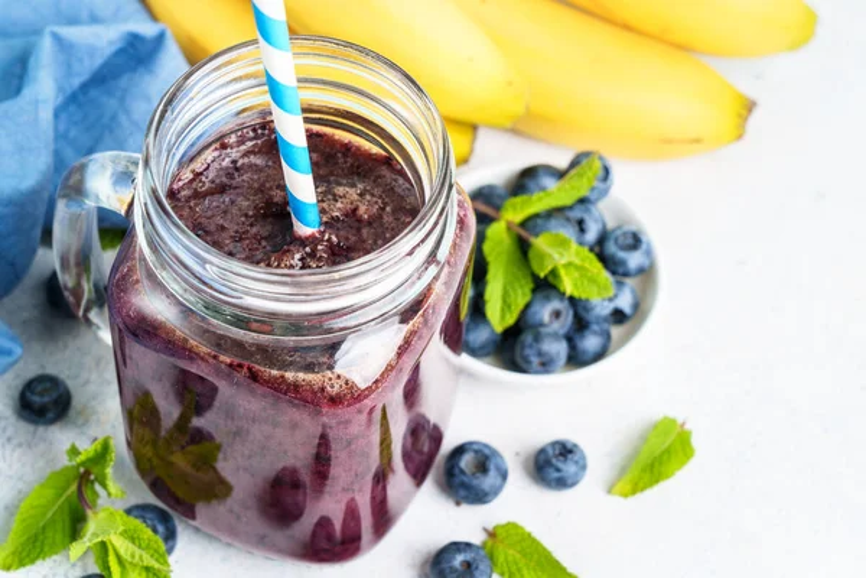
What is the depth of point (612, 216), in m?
0.480
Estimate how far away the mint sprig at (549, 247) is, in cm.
46.7
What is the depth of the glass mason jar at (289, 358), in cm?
38.5
